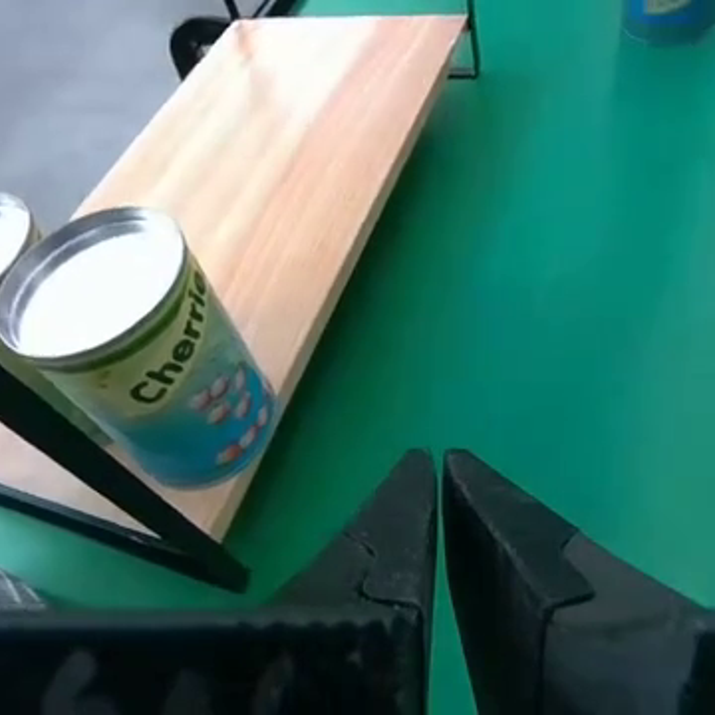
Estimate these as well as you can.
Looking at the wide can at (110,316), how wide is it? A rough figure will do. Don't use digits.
Fifty-eight millimetres

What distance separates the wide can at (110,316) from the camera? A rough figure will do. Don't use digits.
Two hundred one millimetres

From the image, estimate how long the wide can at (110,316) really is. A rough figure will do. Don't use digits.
One hundred thirteen millimetres

